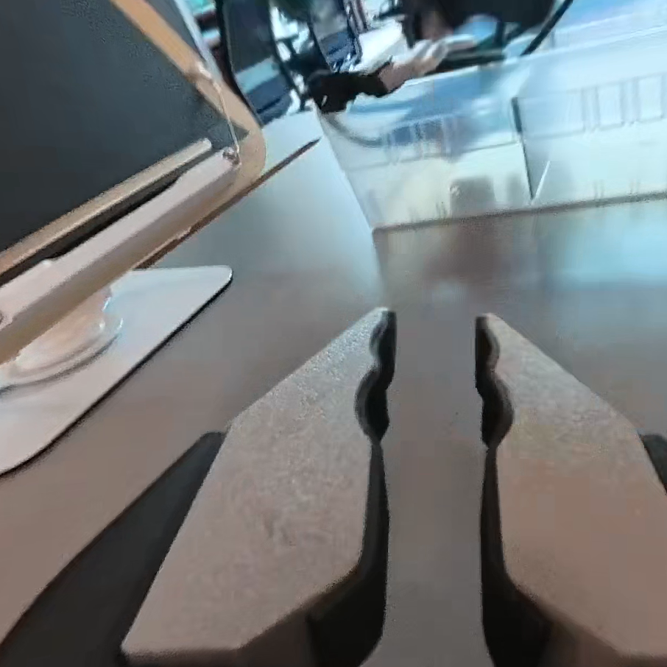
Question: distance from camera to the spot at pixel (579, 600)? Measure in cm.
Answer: 6.3 centimetres

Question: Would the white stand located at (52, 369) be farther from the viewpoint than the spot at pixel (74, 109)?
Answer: yes

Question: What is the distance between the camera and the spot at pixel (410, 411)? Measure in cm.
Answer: 28.2 centimetres

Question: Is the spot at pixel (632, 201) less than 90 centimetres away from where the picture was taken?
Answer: yes

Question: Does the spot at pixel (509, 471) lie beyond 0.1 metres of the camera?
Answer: no

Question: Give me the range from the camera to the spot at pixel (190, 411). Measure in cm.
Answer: 35.2 centimetres

